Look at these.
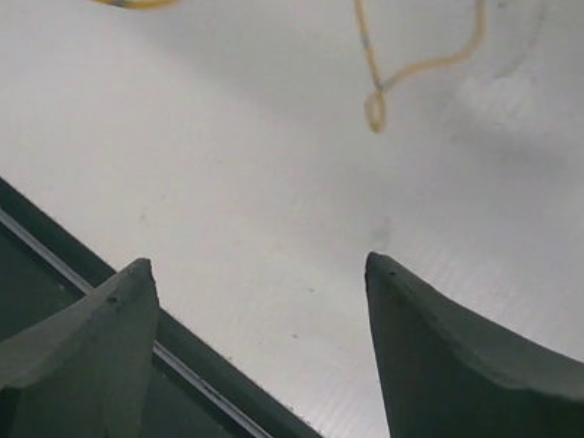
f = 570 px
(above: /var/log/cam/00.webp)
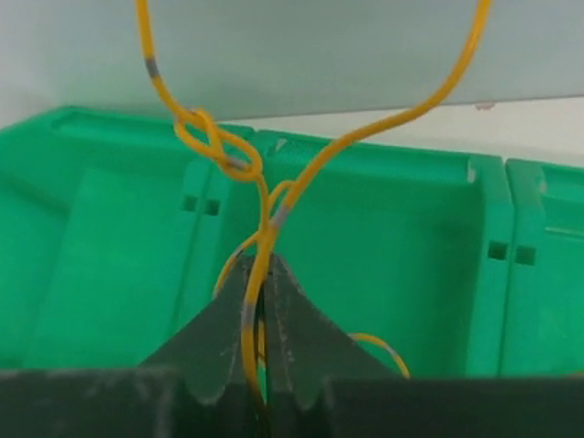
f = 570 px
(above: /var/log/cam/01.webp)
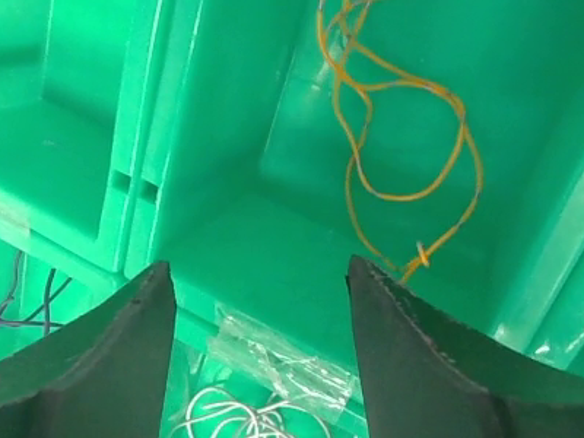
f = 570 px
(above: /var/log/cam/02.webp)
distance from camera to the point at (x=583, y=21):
0.180 m
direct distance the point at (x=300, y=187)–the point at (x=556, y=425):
0.190 m
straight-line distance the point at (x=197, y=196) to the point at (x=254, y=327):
0.051 m
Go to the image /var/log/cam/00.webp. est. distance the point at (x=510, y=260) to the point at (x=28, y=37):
0.314 m
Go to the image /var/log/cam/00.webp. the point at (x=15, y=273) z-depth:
0.394 m
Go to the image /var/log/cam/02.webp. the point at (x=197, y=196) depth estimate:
0.198 m
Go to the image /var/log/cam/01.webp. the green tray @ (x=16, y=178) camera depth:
0.280 m
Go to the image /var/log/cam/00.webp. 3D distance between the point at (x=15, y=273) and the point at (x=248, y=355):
0.188 m
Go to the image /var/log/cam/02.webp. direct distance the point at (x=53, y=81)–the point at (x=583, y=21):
0.220 m
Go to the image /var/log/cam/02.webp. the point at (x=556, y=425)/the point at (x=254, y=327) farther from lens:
the point at (x=254, y=327)
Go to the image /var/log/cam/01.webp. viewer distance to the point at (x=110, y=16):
0.243 m
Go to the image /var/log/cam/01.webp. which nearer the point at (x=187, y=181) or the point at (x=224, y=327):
the point at (x=224, y=327)
